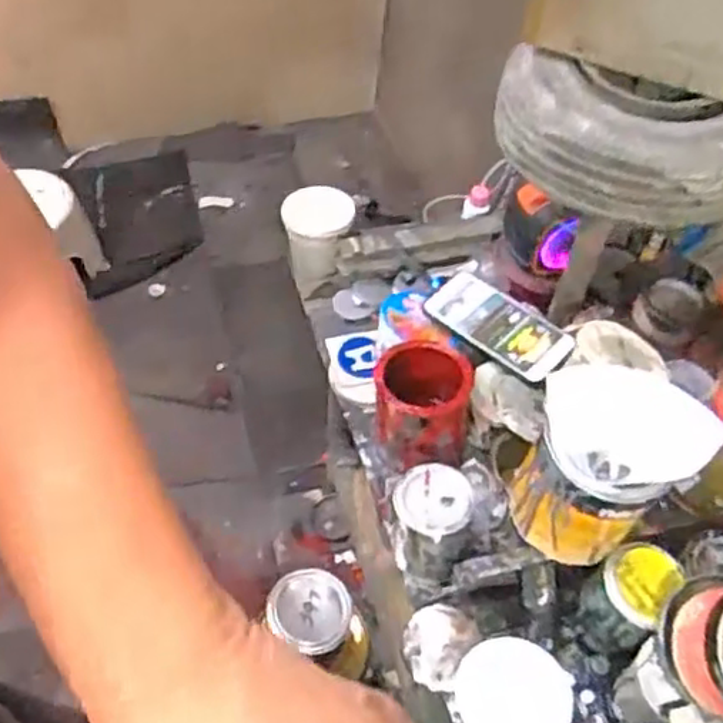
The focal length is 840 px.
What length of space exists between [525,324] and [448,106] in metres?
1.183

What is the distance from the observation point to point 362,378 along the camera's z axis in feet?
3.398

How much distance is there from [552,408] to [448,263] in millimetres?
369

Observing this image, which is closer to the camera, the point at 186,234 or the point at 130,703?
the point at 130,703

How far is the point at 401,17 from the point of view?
2.100 metres

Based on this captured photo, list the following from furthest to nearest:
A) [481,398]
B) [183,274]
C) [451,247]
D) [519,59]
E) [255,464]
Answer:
[183,274], [255,464], [451,247], [481,398], [519,59]

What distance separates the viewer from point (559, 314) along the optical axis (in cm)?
96.4

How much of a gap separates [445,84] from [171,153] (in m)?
0.815

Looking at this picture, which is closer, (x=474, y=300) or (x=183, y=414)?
(x=474, y=300)

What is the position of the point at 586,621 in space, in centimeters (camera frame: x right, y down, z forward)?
(21.2, 24.6, 82.6)

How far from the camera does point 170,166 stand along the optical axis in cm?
231.9

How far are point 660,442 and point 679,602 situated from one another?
5.93 inches

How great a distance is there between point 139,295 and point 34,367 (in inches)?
66.35

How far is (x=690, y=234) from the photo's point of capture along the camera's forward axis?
3.559 feet

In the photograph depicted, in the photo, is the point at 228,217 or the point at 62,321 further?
the point at 228,217

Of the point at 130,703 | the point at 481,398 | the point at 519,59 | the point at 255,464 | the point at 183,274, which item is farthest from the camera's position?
the point at 183,274

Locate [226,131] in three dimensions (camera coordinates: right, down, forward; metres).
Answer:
(-0.398, -0.673, 2.407)

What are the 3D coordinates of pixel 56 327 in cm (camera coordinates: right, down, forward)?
(-11.4, -1.3, 30.5)

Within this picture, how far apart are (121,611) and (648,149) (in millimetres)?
559

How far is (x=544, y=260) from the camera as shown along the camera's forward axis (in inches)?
40.63

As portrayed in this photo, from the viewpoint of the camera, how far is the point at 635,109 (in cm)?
71.4

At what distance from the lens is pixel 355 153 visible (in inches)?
94.62

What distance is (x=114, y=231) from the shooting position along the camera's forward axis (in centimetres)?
208.1
